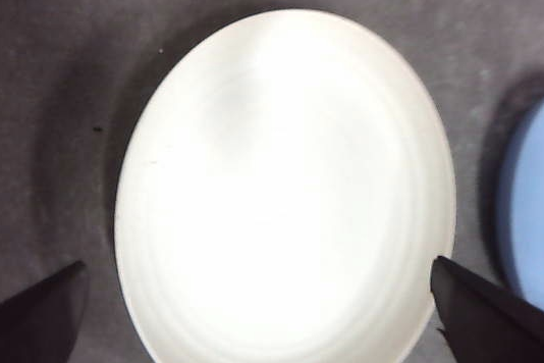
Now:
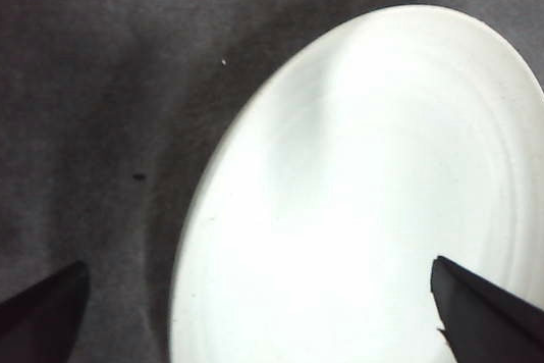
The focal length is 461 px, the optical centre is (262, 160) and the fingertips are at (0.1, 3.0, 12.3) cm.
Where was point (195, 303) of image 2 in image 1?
[139, 224]
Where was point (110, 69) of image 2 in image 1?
[77, 52]
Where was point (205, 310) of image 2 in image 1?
[148, 231]
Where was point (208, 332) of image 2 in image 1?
[151, 247]
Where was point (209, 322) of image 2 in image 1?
[151, 239]
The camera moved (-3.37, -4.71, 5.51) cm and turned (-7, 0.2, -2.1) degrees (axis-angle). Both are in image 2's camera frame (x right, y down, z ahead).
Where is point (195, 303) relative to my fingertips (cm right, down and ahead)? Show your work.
In image 1: (139, 224)
Lens distortion: small
With the camera's turn undone = (139, 224) rotated by (7, -0.2, 2.1) degrees = (137, 163)
Shift in y = 163 - 303 = -140 px
Pixels from centre = 163 - 160 = 3 px
Depth = (focal length * move down - pixels from centre * move ahead) / shift = (461 * (-4.71) - 3 * 5.51) / (-140) = (-2171.31 - 16.53) / (-140) = -2187.84 / (-140) = 15.6 cm
Right of the camera = (x - centre x) * depth / focal length = (195 - 262) * 15.6 / 461 = -2.3 cm
Down from the camera = (y - centre y) * depth / focal length = (303 - 160) * 15.6 / 461 = 4.8 cm
From the fingertips = (right, down, depth) - fingertips = (-2.3, 4.8, 15.6) - (0.1, 3.0, 12.3) = (-2.4, 1.8, 3.3) cm
Between the fingers? no
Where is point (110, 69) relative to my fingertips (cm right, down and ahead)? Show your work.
In image 1: (77, 52)
Lens distortion: small
With the camera's turn undone = (77, 52) rotated by (7, -0.2, 2.1) degrees = (73, -17)
Shift in y = -17 - 69 = -86 px
Pixels from centre = -17 - 160 = -177 px
Depth = (focal length * move down - pixels from centre * move ahead) / shift = (461 * (-4.71) - (-177) * 5.51) / (-86) = (-2171.31 - (-975.27)) / (-86) = -1196.04 / (-86) = 13.9 cm
Right of the camera = (x - centre x) * depth / focal length = (110 - 262) * 13.9 / 461 = -4.6 cm
Down from the camera = (y - centre y) * depth / focal length = (69 - 160) * 13.9 / 461 = -2.7 cm
From the fingertips = (right, down, depth) - fingertips = (-4.6, -2.7, 13.9) - (0.1, 3.0, 12.3) = (-4.7, -5.7, 1.6) cm
Between the fingers? no
